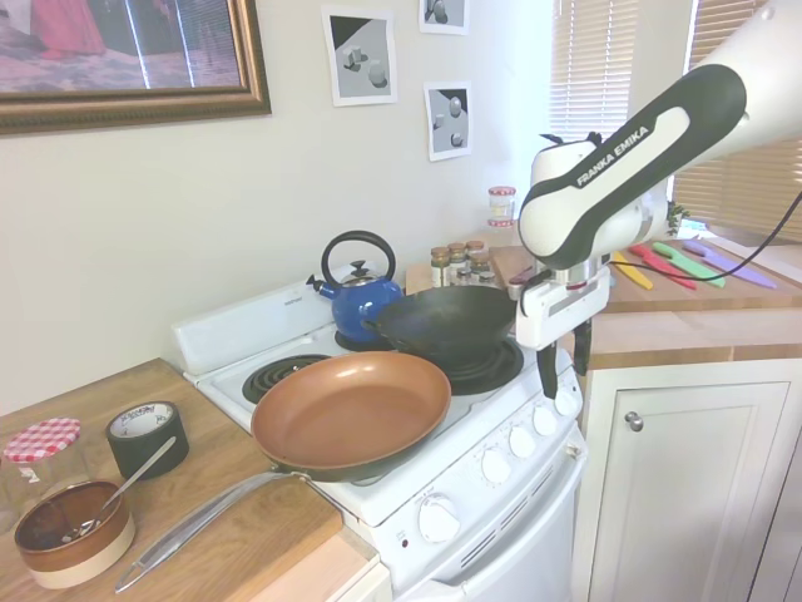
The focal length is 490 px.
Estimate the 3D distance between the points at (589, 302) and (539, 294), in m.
0.127
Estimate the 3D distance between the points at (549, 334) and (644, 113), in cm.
31.3
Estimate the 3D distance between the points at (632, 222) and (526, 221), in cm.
11.4
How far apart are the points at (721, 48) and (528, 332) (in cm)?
36.4
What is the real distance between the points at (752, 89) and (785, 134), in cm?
5.8
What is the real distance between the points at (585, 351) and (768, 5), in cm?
48.6
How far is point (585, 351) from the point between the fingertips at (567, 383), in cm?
5.7
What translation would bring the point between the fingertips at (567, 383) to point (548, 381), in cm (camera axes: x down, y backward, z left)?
-0.8, 3.9, 4.0
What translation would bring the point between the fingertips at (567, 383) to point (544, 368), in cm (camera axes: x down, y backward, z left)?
-2.9, 4.7, 4.8
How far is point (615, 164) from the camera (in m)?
0.452
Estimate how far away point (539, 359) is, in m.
0.701
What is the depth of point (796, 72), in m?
0.355
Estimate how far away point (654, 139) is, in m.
0.420
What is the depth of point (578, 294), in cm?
69.9
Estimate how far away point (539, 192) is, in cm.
53.1
